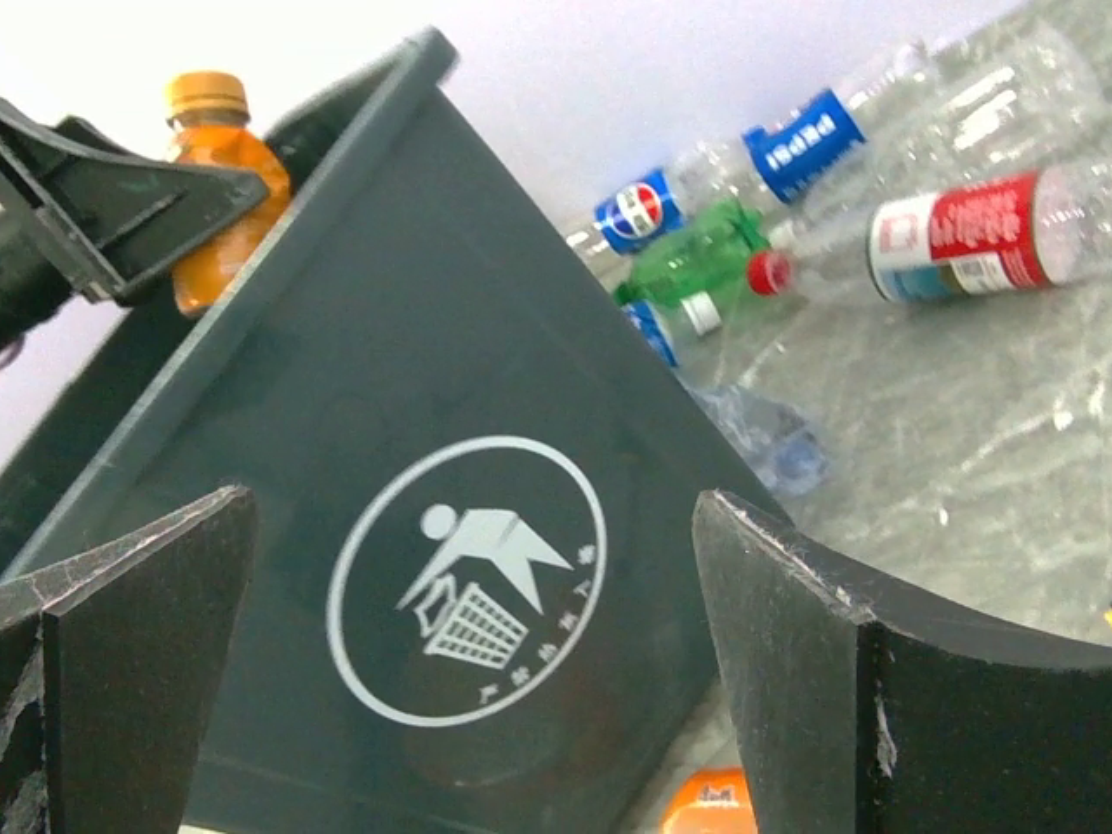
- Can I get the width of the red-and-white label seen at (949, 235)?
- 2.3 in.
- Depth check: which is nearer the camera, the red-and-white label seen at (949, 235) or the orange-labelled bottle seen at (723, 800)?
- The orange-labelled bottle.
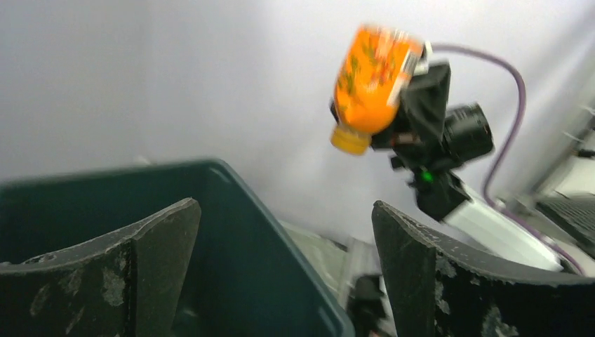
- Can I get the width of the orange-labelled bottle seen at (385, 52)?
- 2.4 in.
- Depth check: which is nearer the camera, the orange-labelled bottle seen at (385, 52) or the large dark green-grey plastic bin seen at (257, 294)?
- The orange-labelled bottle.
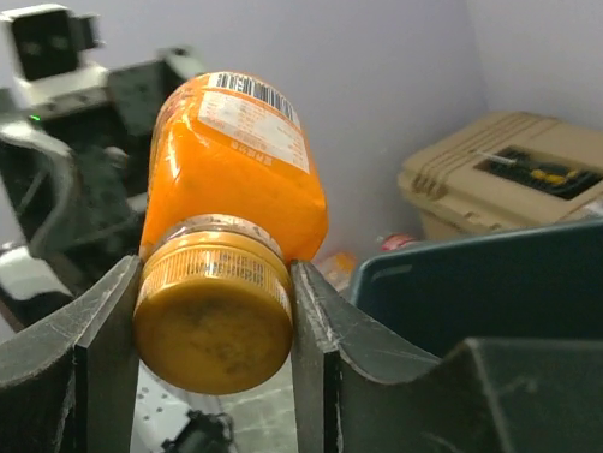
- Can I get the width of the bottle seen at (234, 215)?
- 2.0 in.
